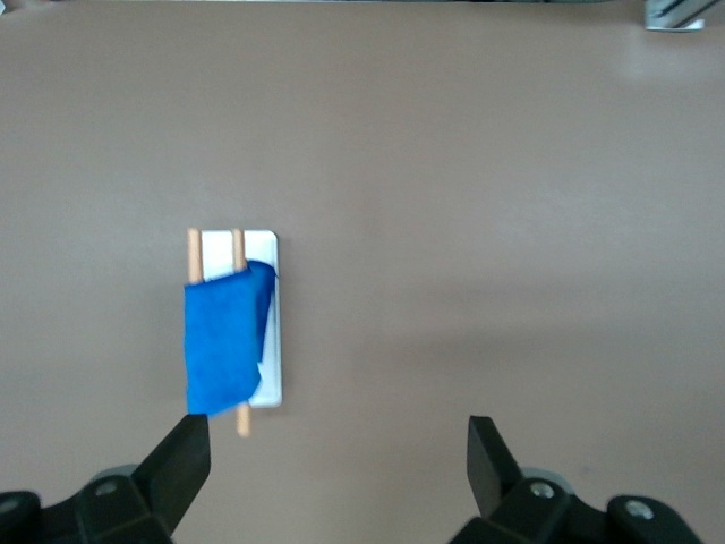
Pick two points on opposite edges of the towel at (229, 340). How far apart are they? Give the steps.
Actual span ~ 15.0 cm
Opposite edges: (229, 275), (229, 408)
Apparent span = 408 - 275 = 133 px
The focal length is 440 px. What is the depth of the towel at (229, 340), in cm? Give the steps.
Depth = focal length * actual span / apparent span = 440 * 15.0 / 133 = 49.6 cm
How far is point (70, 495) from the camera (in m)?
0.60
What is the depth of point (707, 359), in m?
0.66
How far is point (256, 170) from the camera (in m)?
0.60
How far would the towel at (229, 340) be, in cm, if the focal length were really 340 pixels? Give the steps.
Depth = focal length * actual span / apparent span = 340 * 15.0 / 133 = 38.3 cm
